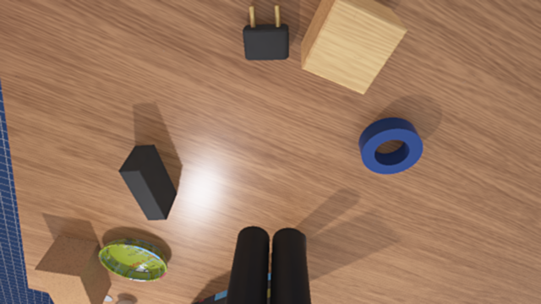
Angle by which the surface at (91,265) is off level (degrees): 90 degrees
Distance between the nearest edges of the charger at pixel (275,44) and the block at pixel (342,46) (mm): 10 millimetres
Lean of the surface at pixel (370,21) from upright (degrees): 90 degrees
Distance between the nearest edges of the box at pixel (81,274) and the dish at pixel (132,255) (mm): 6 millimetres
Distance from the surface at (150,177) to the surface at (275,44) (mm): 188 millimetres
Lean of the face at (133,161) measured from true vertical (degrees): 0 degrees
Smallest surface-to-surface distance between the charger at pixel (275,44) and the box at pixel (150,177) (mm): 148 millimetres
